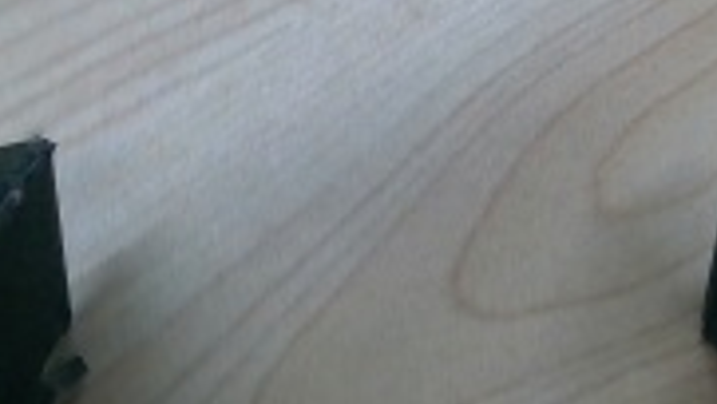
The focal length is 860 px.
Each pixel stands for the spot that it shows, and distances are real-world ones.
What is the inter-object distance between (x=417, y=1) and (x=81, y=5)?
46 mm

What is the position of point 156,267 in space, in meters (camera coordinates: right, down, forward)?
(-0.025, 0.008, 0.103)

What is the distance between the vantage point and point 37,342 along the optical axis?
0.083 m

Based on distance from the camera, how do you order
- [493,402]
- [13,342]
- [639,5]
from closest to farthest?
[13,342] → [493,402] → [639,5]

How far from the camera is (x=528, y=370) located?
100mm

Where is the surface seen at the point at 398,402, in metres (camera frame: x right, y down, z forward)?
(0.004, 0.023, 0.098)

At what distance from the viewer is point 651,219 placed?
10.7cm

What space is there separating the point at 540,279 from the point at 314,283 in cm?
2.7

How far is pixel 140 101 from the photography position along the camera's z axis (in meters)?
0.112

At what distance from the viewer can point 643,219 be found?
107 millimetres

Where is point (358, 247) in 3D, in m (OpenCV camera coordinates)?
(0.000, 0.006, 0.105)

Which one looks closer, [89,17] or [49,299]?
[49,299]

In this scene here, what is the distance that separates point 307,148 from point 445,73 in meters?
0.021

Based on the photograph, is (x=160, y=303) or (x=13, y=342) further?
(x=160, y=303)

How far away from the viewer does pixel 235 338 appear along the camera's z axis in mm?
100

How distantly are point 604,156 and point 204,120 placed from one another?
51mm

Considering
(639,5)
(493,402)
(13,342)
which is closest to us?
(13,342)

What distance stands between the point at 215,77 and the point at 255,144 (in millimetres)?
11

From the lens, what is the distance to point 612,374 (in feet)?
0.327

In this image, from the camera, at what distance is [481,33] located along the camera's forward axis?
0.384ft

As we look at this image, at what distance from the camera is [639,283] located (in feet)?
0.341

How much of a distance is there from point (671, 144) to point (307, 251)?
4.8 cm

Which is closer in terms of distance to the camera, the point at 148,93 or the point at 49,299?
the point at 49,299
